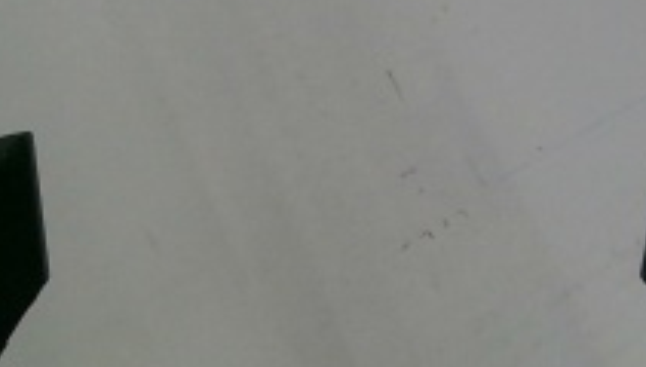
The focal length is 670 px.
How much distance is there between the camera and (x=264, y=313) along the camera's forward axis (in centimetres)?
27.8

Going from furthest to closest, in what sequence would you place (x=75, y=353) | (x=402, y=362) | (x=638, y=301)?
(x=638, y=301) > (x=402, y=362) > (x=75, y=353)

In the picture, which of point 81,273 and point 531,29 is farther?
point 531,29

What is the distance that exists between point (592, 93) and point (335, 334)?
163 mm

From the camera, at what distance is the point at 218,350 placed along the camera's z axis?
0.273 metres

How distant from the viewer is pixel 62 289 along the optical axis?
0.266 m

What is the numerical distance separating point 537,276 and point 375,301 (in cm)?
7.3

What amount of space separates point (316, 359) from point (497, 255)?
0.090m

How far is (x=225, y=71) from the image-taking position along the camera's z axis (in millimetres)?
288

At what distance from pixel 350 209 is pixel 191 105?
0.269ft

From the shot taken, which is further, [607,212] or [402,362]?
[607,212]

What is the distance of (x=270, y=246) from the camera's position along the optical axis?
0.924ft

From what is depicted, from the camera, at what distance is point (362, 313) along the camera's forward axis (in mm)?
284

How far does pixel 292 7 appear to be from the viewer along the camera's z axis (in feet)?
0.974

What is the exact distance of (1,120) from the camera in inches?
10.66

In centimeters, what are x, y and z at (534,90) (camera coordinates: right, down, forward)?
(9.7, -4.4, 31.1)

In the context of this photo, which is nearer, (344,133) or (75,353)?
(75,353)

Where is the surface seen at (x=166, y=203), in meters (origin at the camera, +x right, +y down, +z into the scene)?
(-0.065, 0.008, 0.277)

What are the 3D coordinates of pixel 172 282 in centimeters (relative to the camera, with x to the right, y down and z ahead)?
(-6.2, 4.0, 27.4)

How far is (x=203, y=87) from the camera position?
28.6 cm

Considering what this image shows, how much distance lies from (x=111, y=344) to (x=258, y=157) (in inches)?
3.77

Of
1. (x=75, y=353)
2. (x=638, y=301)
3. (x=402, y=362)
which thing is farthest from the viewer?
(x=638, y=301)

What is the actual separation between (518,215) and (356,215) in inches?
2.87
